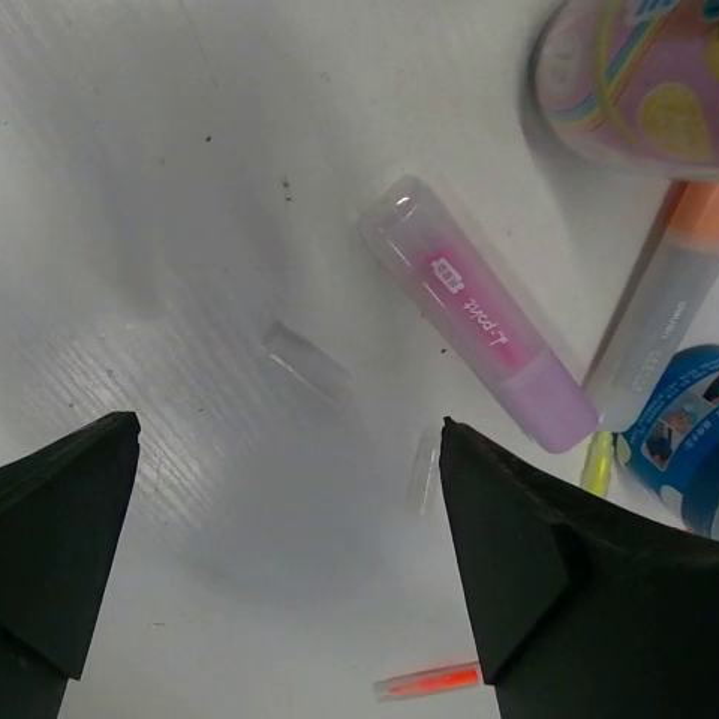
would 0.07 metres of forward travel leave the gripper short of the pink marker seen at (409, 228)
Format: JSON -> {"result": false}
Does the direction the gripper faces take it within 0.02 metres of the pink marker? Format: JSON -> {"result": false}
